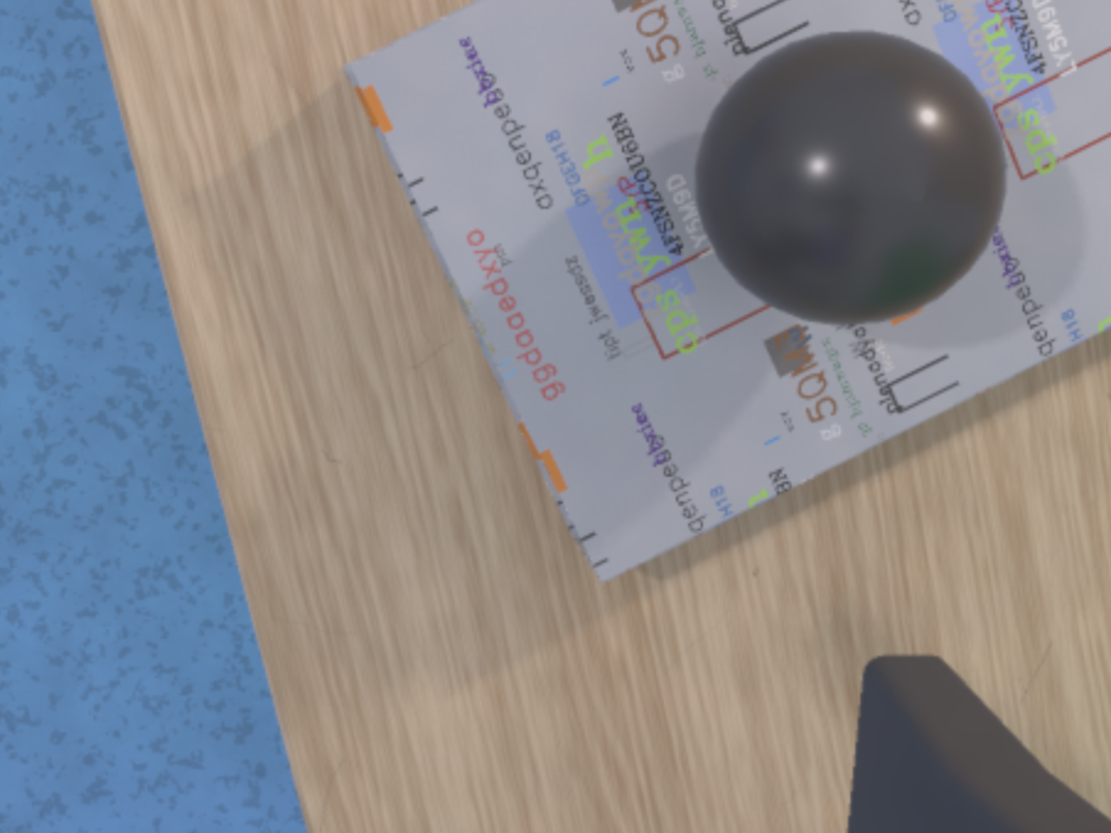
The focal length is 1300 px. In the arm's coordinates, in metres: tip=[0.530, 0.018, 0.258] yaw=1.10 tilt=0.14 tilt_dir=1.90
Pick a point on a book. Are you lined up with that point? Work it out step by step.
Book: at (652, 23)
Going straight down, the gripper lands at: (317, 334)
Gap right in the image ≈ 0.079 m
Gap up in the image ≈ 0.078 m
Image right, in the arm's axes = (cos(yaw), sin(yaw)) = (cos(1.10), sin(1.10)) = (0.454, 0.891)
Image up, in the arm's axes = (-sin(yaw), cos(yaw)) = (-0.891, 0.454)
Move = gap right × image right + gap up × image up = 0.079 × (0.454, 0.891) + 0.078 × (-0.891, 0.454) = (-0.034, 0.106) m
Goal = tip + move = (0.530, 0.018) + (-0.034, 0.106) = (0.496, 0.124) m
Distance to move = √((-0.034)² + 0.106²) = 0.111 m
Lined up (within 0.02 m)? 0.111 ≥ 0.02, so no
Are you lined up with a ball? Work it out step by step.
Ball: at (851, 178)
Going straight down, the gripper lands at: (317, 334)
Gap right in the image ≈ 0.102 m
Gap up in the image ≈ 0.047 m
Image right, in the arm's axes = (cos(yaw), sin(yaw)) = (cos(1.10), sin(1.10)) = (0.454, 0.891)
Image up, in the arm's axes = (-sin(yaw), cos(yaw)) = (-0.891, 0.454)
Move = gap right × image right + gap up × image up = 0.102 × (0.454, 0.891) + 0.047 × (-0.891, 0.454) = (0.004, 0.112) m
Goal = tip + move = (0.530, 0.018) + (0.004, 0.112) = (0.534, 0.130) m
Distance to move = √(0.004² + 0.112²) = 0.112 m
Lined up (within 0.02 m)? 0.112 ≥ 0.02, so no
